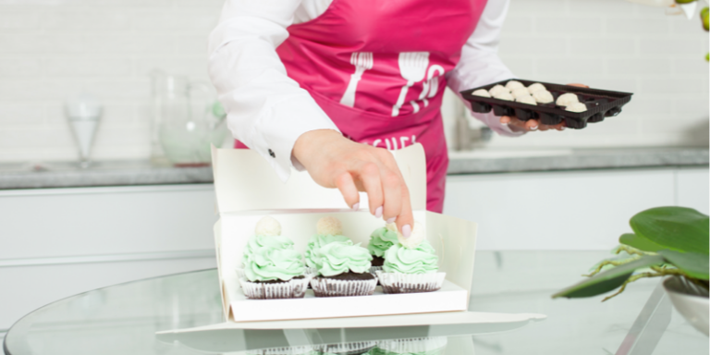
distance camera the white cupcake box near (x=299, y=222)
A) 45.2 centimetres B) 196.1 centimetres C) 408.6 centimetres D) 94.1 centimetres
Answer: D) 94.1 centimetres
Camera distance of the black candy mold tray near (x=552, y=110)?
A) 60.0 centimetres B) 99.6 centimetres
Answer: B) 99.6 centimetres
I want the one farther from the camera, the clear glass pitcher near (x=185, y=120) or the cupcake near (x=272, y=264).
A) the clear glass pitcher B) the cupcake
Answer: A) the clear glass pitcher
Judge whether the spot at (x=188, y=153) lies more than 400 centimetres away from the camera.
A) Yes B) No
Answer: B) No
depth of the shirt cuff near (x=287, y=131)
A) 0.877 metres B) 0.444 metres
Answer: A) 0.877 metres
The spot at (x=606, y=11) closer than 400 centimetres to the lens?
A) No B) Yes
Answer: B) Yes
